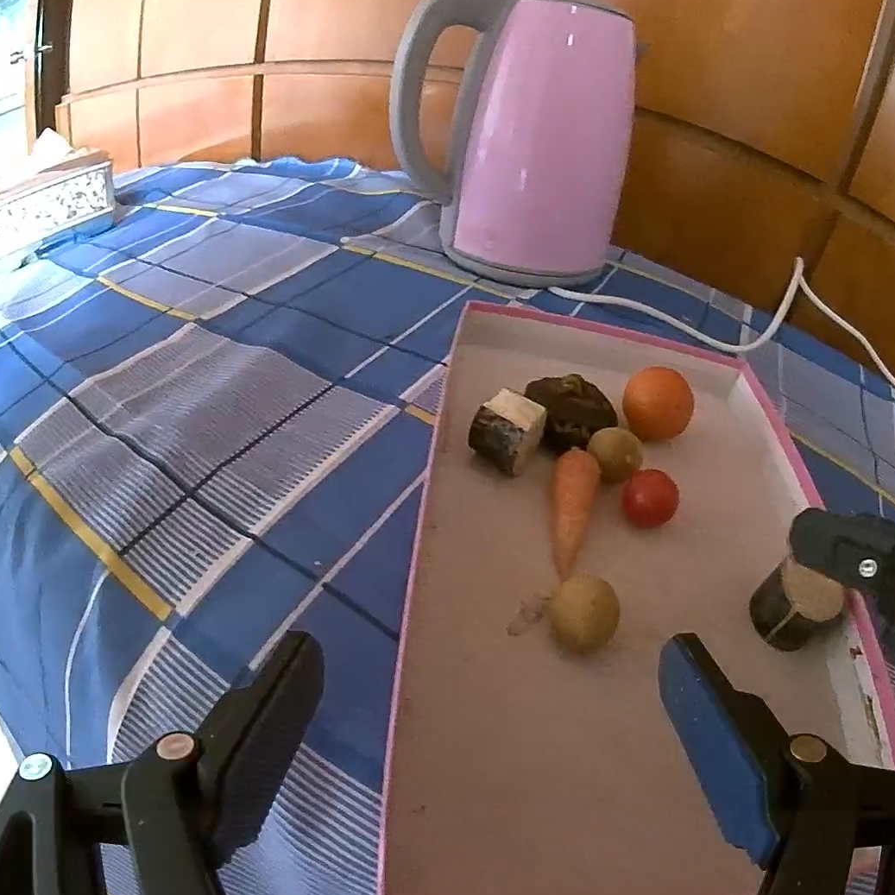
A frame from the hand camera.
Q1. What does the kiwi at pixel (582, 610) measure across? Give it in inches.
A1. 1 inch

Q2. What is the depth value of the kiwi at pixel (582, 610)? Give it in inches.
A2. 7 inches

Q3. I need the actual distance from the kiwi at pixel (582, 610) to the carrot at pixel (577, 470), not the on-screen one. Give it in inches.
A3. 3 inches

